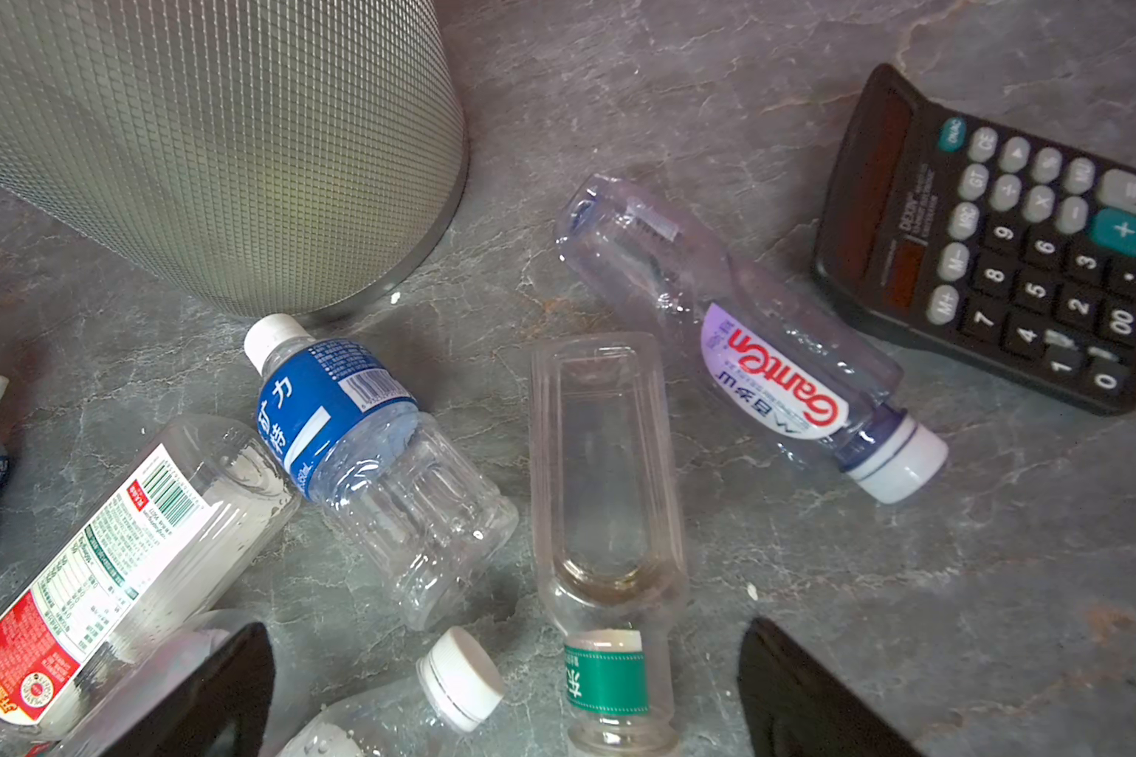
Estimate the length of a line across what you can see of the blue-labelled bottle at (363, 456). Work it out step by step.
Actual size ≈ 5.9 cm
Edge pixels: (312, 502), (418, 408)
Apparent size = sqrt((418 - 312)^2 + (502 - 408)^2) = 142 px
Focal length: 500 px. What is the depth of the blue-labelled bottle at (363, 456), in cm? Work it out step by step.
Depth = focal length * actual size / apparent size = 500 * 5.9 / 142 = 20.8 cm
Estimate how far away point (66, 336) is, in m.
0.337
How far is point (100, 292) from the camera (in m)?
0.344
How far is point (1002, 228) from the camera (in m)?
0.227
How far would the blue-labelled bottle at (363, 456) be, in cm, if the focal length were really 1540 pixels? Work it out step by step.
Depth = focal length * actual size / apparent size = 1540 * 5.9 / 142 = 64.0 cm
